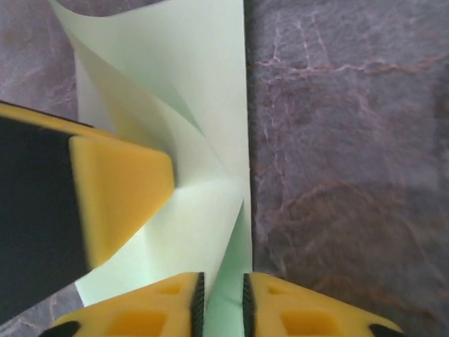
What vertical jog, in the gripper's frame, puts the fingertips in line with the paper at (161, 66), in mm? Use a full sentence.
For the arm to point straight at the paper at (161, 66), its up/down shift in the end effector's frame is 52 millimeters up.
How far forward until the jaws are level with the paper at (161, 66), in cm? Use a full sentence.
In the pointing direction, the distance still to close between the jaws and the paper at (161, 66) is 4.8 centimeters.
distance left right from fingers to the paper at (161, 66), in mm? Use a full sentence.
Laterally, the paper at (161, 66) lies away from the gripper tips by 22 millimeters to the left.
